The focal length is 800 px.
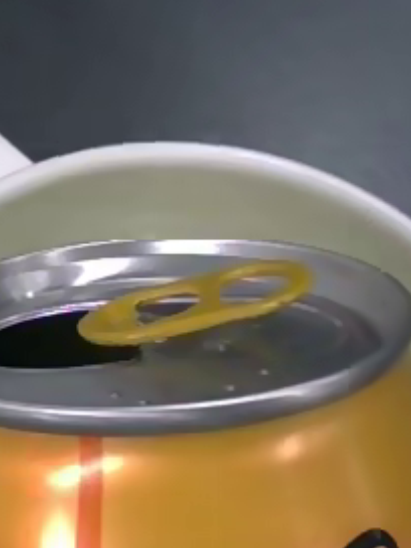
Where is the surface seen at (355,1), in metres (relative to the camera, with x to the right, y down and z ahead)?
(0.104, -0.187, 0.578)

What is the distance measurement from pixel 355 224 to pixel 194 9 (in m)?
0.394

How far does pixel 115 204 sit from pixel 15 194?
1.15 inches

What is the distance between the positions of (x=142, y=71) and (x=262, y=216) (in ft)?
1.151

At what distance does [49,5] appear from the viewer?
0.555 metres

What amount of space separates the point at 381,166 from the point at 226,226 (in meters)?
0.338

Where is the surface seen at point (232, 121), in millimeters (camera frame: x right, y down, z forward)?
(18, -99, 543)

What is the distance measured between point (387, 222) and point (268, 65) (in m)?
0.373

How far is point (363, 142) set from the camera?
0.548 metres

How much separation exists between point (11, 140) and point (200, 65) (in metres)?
0.136

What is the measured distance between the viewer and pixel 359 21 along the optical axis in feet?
1.883

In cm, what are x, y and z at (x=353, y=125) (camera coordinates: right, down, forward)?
(9.9, -9.8, 55.1)

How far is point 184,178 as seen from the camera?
21.2cm

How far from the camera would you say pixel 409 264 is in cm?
21.2

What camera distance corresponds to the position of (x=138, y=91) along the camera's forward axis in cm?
54.2

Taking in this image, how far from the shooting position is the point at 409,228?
0.206 meters

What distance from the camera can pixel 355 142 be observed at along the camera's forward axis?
548mm

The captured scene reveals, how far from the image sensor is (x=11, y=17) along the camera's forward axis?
550 millimetres
